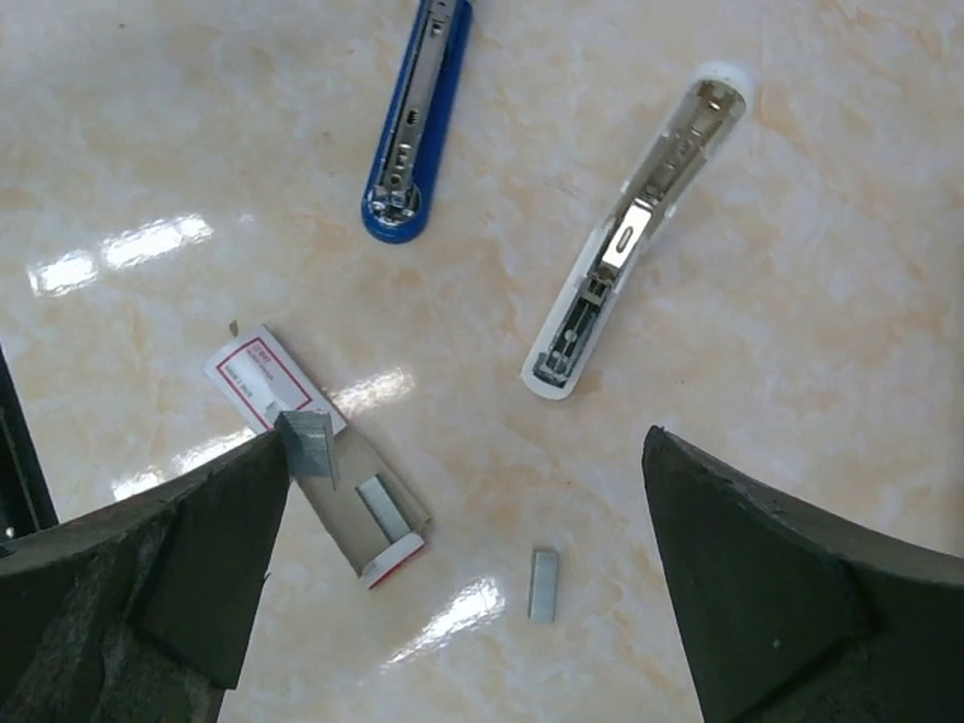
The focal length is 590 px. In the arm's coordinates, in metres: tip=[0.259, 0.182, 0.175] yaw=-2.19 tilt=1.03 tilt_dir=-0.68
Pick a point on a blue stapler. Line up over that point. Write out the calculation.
Blue stapler: pixel (396, 204)
Where the gripper would land: (441, 454)
Offset right in the picture: about -0.026 m
Offset up in the picture: about 0.128 m
Picture right, in the arm's axes = (cos(yaw), sin(yaw)) = (cos(-2.19), sin(-2.19)) = (-0.580, -0.814)
Picture up, in the arm's axes = (-sin(yaw), cos(yaw)) = (0.814, -0.580)
Move = offset right * picture right + offset up * picture up = -0.026 * (-0.580, -0.814) + 0.128 * (0.814, -0.580) = (0.119, -0.053) m
Target = tip + move = (0.259, 0.182) + (0.119, -0.053) = (0.378, 0.129) m
Length of the move = sqrt(0.119^2 + (-0.053)^2) = 0.130 m
Lined up already (within 0.02 m)? 0.130 >= 0.02, so no
